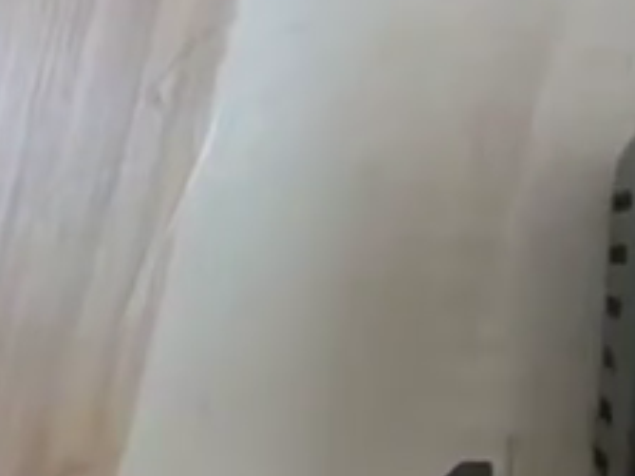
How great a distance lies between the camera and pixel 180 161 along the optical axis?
0.134 m

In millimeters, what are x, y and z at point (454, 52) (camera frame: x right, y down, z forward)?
(20, -27, 136)

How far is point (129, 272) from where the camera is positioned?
0.134 metres

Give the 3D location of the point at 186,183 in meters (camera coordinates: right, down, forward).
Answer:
(-0.017, -0.007, 0.134)

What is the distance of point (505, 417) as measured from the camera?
0.136 m

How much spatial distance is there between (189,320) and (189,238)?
0.012 meters

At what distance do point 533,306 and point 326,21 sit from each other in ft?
0.166

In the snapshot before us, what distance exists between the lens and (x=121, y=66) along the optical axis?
0.440 ft

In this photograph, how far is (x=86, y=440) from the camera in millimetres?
134

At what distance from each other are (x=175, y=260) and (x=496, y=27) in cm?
5.7

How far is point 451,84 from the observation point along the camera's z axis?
5.35 inches

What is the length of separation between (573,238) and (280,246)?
4.4 cm

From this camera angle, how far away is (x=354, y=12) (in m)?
0.135

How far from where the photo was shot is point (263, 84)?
0.135 m

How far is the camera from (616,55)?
137mm

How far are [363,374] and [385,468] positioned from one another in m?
0.015

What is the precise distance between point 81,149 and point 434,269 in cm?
5.1

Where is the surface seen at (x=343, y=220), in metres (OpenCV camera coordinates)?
(0.004, -0.002, 0.135)
